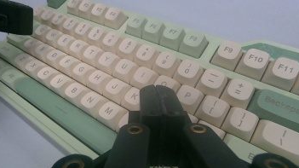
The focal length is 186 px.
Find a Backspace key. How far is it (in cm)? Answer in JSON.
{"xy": [287, 108], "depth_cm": 11.0}
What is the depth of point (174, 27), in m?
0.155
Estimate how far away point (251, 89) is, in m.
0.119
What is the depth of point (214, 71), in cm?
13.1
